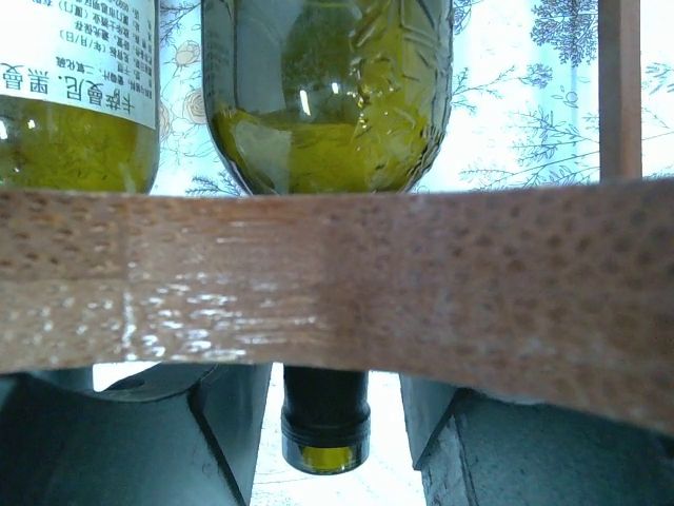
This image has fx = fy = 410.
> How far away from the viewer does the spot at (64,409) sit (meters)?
That's 0.041 meters.
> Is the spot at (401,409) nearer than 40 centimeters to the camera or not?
yep
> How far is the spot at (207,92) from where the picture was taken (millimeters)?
Estimated at 122 millimeters.
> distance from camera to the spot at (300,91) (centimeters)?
Maybe 10.4 centimeters.
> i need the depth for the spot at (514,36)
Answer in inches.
10.9 inches from the camera.
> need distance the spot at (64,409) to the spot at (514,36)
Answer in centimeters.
About 32.4 centimeters.
